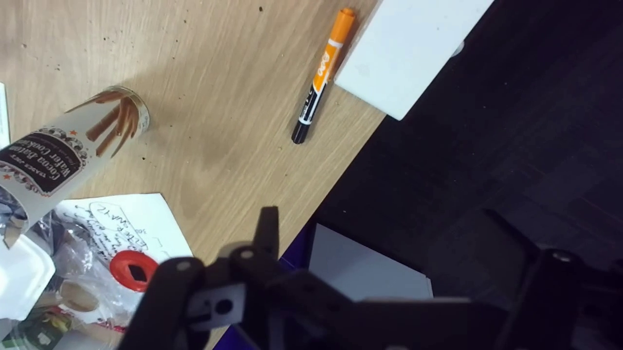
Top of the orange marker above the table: 1.9 centimetres
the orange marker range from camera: 34.5 centimetres
